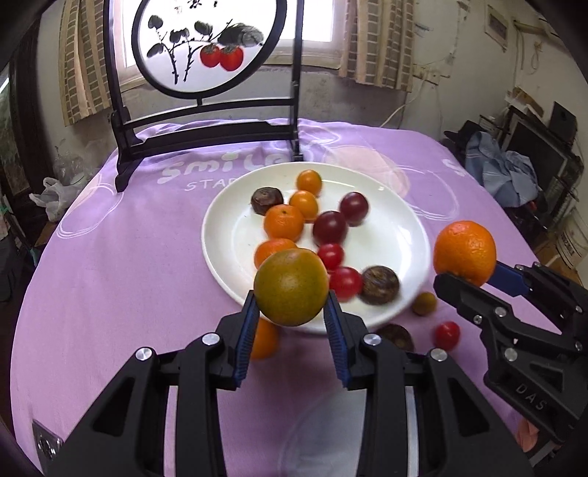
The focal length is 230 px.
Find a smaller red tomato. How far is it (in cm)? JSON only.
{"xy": [346, 280], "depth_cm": 18.8}
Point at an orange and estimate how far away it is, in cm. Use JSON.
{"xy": [464, 250], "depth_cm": 10.1}
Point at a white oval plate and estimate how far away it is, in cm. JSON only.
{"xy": [390, 237], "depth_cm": 26.4}
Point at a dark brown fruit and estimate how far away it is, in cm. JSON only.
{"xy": [380, 288], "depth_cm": 18.8}
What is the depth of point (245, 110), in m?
0.884
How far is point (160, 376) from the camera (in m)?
0.061
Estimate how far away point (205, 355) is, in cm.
6.7
